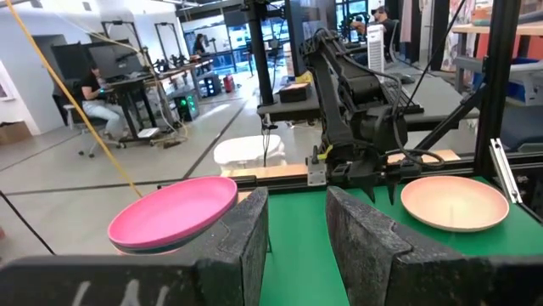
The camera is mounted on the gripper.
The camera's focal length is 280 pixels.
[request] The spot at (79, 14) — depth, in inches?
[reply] 183.9 in.
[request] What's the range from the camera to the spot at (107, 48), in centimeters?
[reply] 362.6 cm.
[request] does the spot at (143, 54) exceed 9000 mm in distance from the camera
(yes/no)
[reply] No.
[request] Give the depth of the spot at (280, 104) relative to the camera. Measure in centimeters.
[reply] 113.3 cm.
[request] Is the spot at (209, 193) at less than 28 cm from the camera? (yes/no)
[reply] No.
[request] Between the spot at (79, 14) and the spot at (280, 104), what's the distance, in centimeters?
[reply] 536.2 cm.
